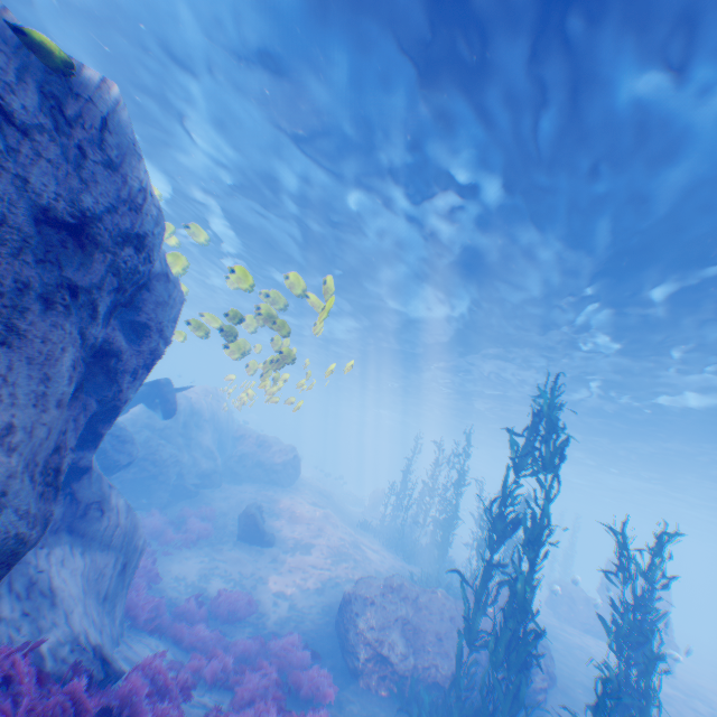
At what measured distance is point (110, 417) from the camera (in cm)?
688

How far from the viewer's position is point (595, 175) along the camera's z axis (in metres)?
9.37

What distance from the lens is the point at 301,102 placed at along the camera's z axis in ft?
34.6

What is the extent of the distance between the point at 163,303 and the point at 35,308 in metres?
2.98

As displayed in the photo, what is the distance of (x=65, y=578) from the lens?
19.4 ft

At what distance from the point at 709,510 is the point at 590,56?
48645 millimetres

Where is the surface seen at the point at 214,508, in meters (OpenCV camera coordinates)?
(-7.18, 7.46, 17.88)

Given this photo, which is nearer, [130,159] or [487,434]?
[130,159]

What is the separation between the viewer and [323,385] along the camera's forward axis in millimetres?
52562

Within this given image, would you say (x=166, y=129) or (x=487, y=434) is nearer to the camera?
(x=166, y=129)

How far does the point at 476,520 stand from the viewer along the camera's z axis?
74.7 ft

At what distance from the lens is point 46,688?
13.8 ft

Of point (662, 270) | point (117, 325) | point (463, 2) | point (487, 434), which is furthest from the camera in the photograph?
point (487, 434)

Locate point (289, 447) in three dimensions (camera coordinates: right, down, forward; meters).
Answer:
(-4.80, 6.20, 24.97)

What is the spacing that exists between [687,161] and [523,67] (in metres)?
4.43

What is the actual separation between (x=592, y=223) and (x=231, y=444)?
85.7 ft

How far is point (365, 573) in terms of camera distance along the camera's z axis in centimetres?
1552

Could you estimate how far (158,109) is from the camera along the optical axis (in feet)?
42.5

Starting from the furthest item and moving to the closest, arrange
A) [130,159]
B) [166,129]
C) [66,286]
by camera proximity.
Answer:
1. [166,129]
2. [130,159]
3. [66,286]

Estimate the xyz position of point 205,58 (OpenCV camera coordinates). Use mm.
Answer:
(-4432, -8686, 10391)

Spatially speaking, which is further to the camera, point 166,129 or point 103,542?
point 166,129

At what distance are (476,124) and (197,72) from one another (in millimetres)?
8539

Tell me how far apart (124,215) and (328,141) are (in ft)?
28.2
